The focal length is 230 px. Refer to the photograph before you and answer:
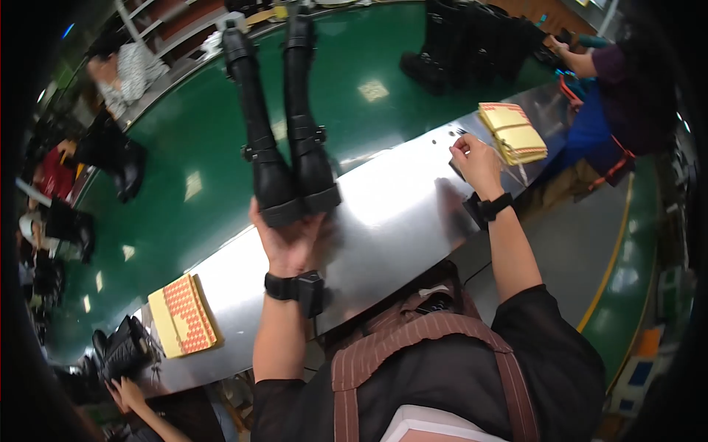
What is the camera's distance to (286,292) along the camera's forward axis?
30.1 centimetres

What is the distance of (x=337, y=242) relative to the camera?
46.8cm

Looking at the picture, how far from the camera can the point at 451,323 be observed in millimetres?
226

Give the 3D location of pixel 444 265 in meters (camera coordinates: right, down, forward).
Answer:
(0.229, 0.130, 0.571)

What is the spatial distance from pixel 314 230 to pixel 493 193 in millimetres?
291

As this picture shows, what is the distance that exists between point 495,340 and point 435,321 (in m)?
0.085

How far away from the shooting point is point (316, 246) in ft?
1.431

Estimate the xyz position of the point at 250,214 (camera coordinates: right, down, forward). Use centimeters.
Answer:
(-16.1, -0.4, 30.8)

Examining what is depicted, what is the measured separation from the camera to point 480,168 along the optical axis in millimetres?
324

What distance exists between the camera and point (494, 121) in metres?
0.482

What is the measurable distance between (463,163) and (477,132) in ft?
0.719

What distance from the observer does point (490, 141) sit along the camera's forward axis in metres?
0.487

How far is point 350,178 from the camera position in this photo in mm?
1036

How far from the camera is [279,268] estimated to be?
0.304m

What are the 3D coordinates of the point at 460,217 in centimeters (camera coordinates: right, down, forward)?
(21.9, 0.1, 45.4)

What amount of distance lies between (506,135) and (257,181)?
561mm

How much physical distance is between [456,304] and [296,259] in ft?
1.094
